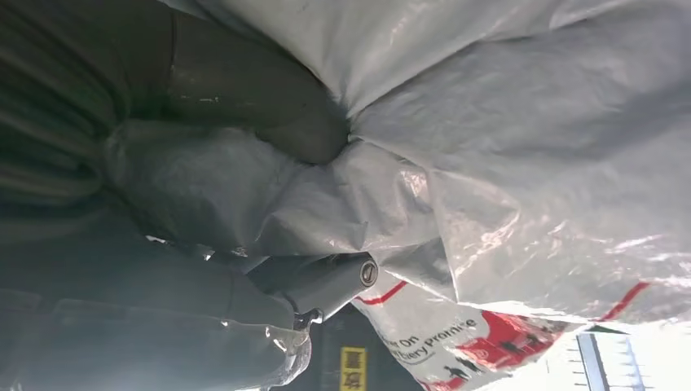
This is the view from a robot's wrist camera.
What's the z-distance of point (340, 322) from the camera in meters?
0.296 metres.

